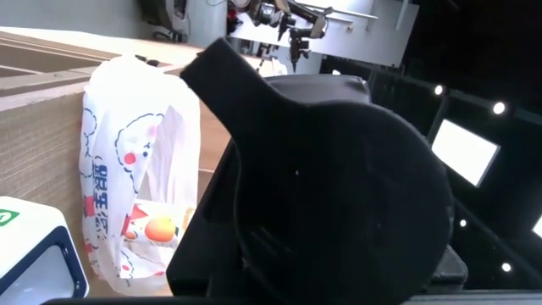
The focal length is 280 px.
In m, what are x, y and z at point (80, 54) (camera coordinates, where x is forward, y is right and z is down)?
(0.780, -0.542, -0.276)

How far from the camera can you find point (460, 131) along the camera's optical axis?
2.890 m

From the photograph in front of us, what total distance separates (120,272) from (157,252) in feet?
0.205

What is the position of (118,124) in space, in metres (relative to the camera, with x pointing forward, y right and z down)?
(0.321, -0.177, -0.031)

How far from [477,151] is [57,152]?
3.251 m

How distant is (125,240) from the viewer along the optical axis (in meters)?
0.397

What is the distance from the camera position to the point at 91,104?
30.5 cm

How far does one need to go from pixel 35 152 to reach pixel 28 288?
0.127 meters

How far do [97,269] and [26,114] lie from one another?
0.225m

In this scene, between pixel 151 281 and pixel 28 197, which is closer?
pixel 28 197

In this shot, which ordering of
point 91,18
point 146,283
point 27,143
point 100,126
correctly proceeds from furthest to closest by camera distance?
point 91,18
point 146,283
point 100,126
point 27,143

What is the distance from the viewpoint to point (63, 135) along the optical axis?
0.303m

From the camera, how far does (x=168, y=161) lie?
0.495 m

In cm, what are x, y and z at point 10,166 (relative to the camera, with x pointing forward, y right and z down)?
(24.0, -22.9, 1.3)

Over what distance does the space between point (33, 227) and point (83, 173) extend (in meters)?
0.114

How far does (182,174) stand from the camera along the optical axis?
512mm

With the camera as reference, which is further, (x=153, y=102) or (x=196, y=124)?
(x=196, y=124)

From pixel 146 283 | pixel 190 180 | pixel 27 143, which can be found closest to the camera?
pixel 27 143

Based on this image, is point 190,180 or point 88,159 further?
point 190,180

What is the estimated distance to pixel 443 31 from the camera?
379.8 cm

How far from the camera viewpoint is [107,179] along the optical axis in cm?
32.2

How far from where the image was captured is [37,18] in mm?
1114

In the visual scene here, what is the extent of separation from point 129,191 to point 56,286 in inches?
4.58
